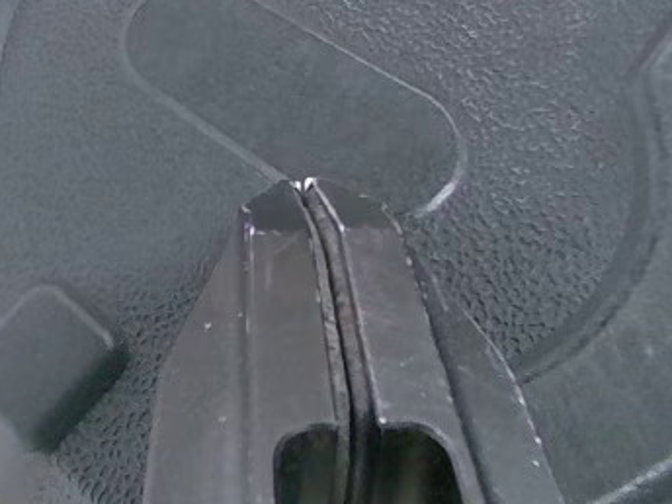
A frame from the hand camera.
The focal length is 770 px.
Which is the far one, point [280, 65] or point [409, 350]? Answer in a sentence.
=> Point [280, 65] is the more distant one.
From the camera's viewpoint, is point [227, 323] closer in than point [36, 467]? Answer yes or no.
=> Yes.
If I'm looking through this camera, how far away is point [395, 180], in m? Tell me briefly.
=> Close to 0.111 meters.
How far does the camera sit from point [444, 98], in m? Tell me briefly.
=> Looks like 0.115 meters.
